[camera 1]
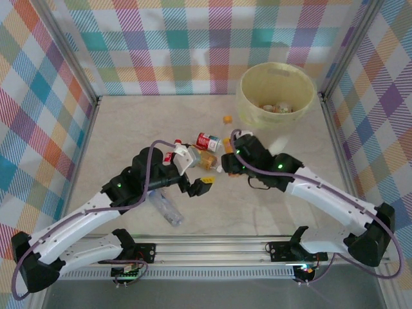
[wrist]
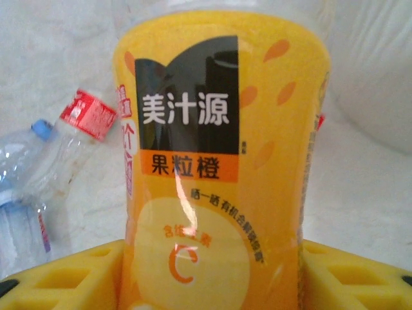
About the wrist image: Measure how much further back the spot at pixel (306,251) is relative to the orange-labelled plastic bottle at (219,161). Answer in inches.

1.0

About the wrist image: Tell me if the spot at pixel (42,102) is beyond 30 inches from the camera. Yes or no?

No

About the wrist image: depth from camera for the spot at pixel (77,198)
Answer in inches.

13.8

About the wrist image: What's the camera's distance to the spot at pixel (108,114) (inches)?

13.2

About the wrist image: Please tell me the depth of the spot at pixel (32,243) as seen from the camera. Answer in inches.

12.2

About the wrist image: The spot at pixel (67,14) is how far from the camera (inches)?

18.5

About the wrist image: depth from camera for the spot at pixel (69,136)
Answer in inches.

13.0

